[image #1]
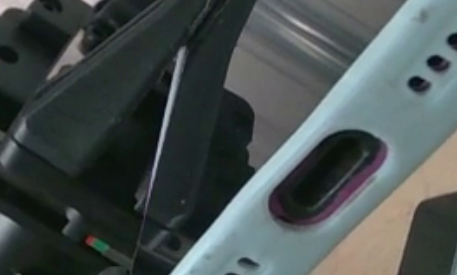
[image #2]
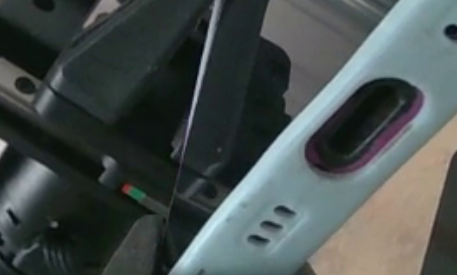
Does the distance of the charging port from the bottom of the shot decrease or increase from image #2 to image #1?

decrease

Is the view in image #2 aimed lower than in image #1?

yes

